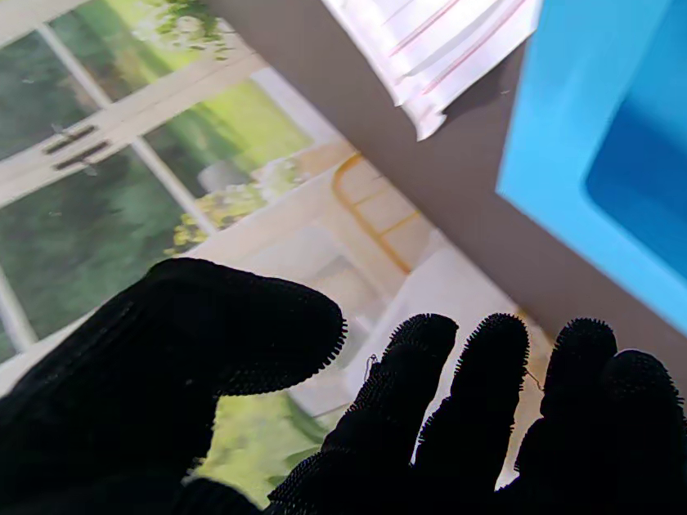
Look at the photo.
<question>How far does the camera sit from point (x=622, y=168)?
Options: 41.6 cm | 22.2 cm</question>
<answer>22.2 cm</answer>
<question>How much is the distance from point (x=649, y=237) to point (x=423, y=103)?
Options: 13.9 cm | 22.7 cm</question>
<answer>22.7 cm</answer>
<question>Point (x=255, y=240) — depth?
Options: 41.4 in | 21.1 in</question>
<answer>21.1 in</answer>
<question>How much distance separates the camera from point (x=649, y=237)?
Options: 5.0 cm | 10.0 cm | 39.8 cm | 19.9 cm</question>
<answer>19.9 cm</answer>
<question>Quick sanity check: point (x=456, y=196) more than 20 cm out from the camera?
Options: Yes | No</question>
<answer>Yes</answer>
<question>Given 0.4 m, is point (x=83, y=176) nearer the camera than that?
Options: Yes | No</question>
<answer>No</answer>
